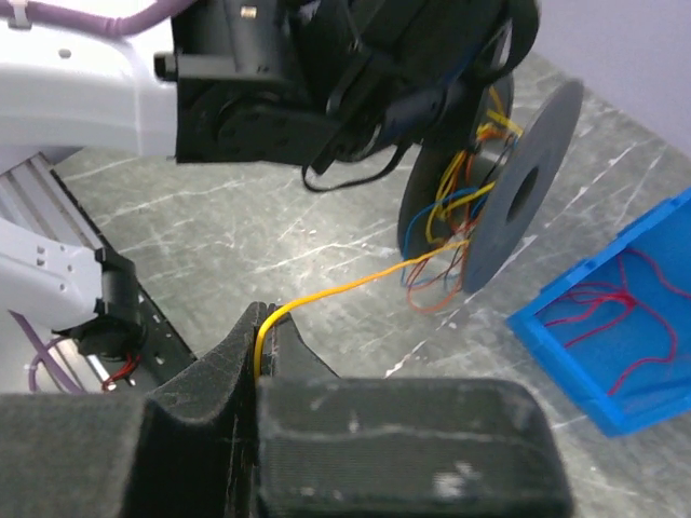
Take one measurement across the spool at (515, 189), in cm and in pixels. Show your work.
Actual span ≈ 18.5 cm
Endpoints: (465, 290), (570, 81)
Span in the image = √((570 − 465)² + (290 − 81)²) = 234 px
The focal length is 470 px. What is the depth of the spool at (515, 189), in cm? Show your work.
Distance from the camera = focal length × actual span ÷ span in the image = 470 × 18.5 ÷ 234 = 37.2 cm
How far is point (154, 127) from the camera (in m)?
0.209
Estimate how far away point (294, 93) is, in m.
0.210
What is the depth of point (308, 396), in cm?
3.4
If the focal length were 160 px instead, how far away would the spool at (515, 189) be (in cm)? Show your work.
Distance from the camera = focal length × actual span ÷ span in the image = 160 × 18.5 ÷ 234 = 12.6 cm
